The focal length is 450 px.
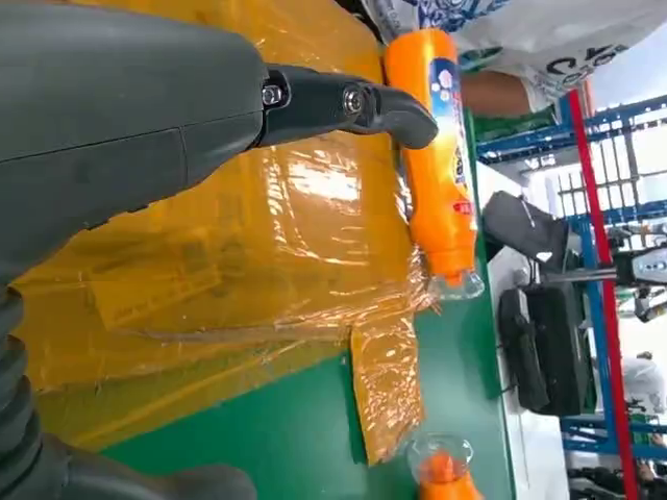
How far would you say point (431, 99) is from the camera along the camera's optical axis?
478 millimetres

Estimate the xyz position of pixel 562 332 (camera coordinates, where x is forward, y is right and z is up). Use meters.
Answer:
(0.875, 0.449, -0.163)

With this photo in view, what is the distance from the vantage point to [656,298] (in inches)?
153.84

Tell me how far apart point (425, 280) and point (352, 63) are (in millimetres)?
270

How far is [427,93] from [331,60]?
0.12m

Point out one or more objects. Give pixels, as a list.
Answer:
- yellow sheet (274, 251)

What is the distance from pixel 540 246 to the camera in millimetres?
829

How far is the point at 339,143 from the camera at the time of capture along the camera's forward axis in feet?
1.39

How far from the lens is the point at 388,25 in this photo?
2.106 ft

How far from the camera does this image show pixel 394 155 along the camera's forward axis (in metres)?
0.53

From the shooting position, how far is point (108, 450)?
208 mm

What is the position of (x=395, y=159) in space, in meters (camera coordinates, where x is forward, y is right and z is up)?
(0.530, 0.073, 0.107)

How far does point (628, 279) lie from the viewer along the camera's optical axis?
389.1cm
